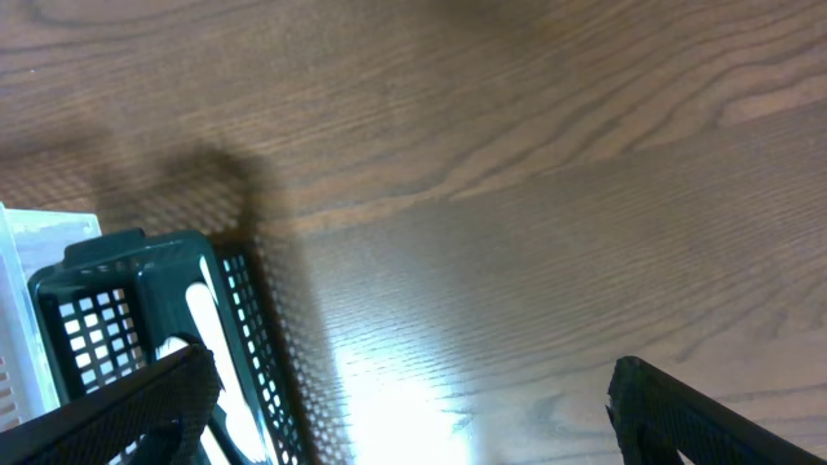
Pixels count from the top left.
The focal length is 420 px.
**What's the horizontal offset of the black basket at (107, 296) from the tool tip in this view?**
left by 23.5 cm

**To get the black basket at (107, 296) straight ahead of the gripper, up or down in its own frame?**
down

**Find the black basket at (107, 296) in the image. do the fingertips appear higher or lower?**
lower

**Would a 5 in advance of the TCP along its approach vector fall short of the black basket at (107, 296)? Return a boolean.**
true

